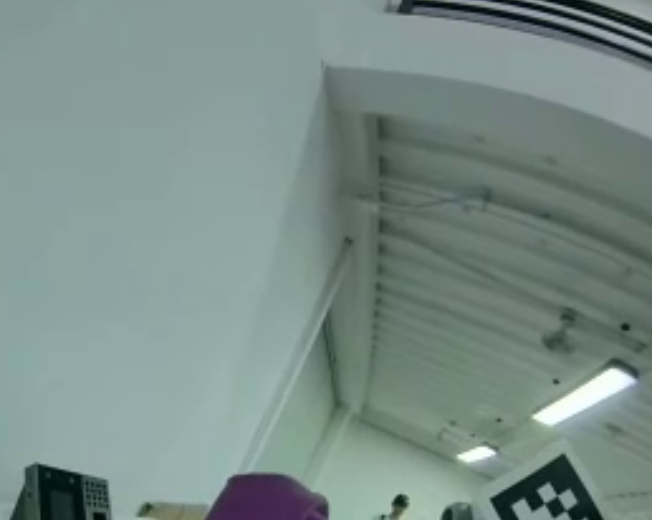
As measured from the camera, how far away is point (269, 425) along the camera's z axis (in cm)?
195.1

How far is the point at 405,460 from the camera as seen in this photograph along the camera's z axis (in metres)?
4.615

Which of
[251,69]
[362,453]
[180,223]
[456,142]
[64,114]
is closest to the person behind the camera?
[64,114]

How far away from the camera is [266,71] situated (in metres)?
1.197

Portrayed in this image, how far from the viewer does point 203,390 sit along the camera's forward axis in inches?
47.38

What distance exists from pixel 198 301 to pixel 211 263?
0.117m

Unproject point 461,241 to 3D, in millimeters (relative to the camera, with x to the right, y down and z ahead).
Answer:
(826, -137, 2564)

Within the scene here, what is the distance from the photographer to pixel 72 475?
41.4 centimetres

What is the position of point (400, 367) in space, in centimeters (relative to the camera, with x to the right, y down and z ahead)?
(85.8, 113.2, 432.7)

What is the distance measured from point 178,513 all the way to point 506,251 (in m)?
2.309

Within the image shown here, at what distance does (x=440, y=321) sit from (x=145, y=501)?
2847mm

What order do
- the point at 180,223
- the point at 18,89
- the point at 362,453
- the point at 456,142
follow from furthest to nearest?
the point at 362,453 → the point at 456,142 → the point at 180,223 → the point at 18,89

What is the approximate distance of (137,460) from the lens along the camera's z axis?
89.2cm

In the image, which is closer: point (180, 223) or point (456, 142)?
point (180, 223)

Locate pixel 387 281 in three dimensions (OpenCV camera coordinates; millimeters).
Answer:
(486, 160, 3237)

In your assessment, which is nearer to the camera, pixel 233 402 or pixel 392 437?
pixel 233 402

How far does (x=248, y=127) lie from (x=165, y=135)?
37.5 centimetres

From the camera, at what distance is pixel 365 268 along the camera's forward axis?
284.9 centimetres

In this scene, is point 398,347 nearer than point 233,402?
No

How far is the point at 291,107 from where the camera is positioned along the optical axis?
1421mm

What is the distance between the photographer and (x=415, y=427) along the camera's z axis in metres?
4.890

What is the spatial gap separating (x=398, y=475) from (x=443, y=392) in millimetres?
1213

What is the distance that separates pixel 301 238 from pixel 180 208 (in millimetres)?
913
